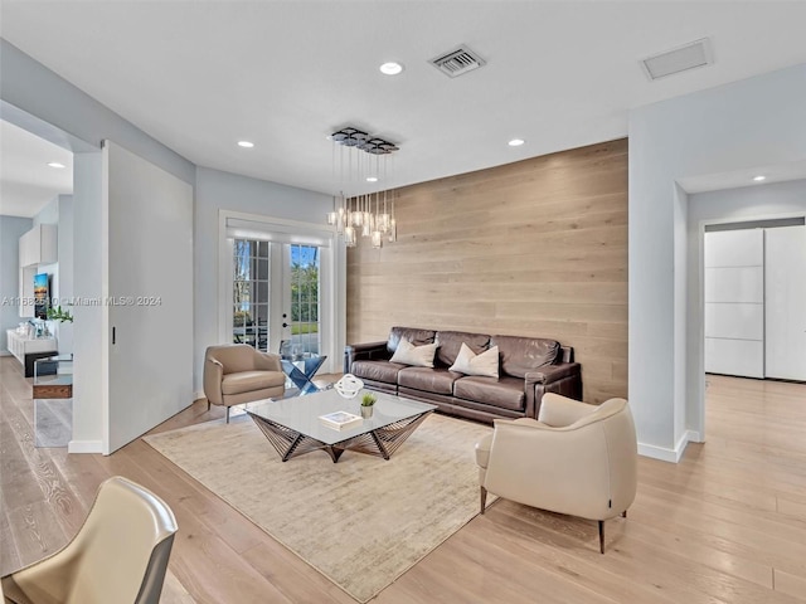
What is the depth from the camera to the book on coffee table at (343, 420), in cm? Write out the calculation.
Edges: (324, 424), (360, 415)
True size across the view ≈ 29.3 cm
Size in the image = √((360 - 324)² + (424 - 415)²) = 37 px
Focal length ≈ 420 px
Distance = focal length · true size / size in the image = 420 · 29.3 / 37 = 332.6 cm
